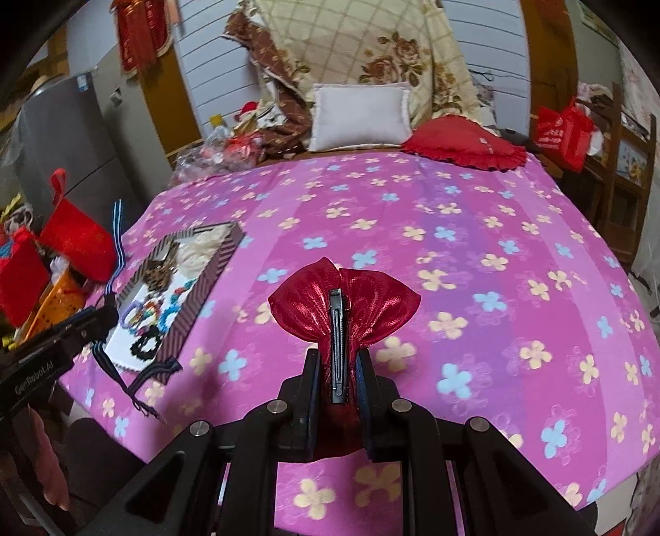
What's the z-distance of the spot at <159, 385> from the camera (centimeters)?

Its depth is about 27 centimeters.

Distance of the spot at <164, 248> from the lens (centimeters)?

The camera is 50 centimeters from the spot at <164, 248>.

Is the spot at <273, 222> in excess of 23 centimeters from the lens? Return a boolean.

true

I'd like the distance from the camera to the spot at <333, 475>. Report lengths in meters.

The spot at <333, 475> sits about 0.18 meters away.

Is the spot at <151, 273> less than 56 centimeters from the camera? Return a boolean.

true

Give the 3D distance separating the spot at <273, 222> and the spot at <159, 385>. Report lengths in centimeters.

Just about 37 centimeters.

